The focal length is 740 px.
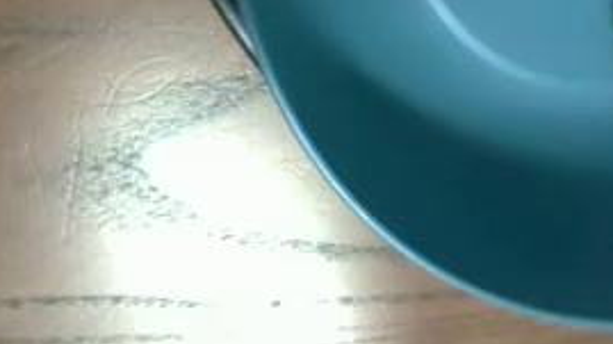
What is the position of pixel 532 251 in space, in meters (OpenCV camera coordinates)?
(0.052, 0.018, 0.175)

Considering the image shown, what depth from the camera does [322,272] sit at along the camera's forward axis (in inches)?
8.42

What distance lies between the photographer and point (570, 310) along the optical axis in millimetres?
165

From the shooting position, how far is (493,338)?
232 millimetres

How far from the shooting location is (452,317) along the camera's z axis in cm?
22.7

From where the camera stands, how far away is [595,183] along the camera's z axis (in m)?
0.192

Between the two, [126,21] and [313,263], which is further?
[313,263]

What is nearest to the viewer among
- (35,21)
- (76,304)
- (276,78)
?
(276,78)

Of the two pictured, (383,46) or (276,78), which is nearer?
(276,78)

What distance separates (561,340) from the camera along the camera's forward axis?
236 mm

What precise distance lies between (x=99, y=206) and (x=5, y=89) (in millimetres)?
39

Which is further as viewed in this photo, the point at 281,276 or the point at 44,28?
the point at 281,276

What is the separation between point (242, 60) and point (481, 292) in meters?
0.080

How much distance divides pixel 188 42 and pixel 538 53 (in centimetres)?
8.9

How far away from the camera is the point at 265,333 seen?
219mm

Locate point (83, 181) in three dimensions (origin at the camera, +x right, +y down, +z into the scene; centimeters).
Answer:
(-5.8, 0.2, 19.2)

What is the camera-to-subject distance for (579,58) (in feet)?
0.629

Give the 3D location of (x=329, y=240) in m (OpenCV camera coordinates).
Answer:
(0.006, 0.019, 0.210)

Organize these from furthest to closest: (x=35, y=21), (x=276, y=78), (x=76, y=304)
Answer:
(x=76, y=304), (x=35, y=21), (x=276, y=78)

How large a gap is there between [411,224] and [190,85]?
66 mm

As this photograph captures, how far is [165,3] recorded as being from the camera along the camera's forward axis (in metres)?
0.177

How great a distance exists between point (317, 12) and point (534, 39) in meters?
0.062

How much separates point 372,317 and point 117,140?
9.1cm
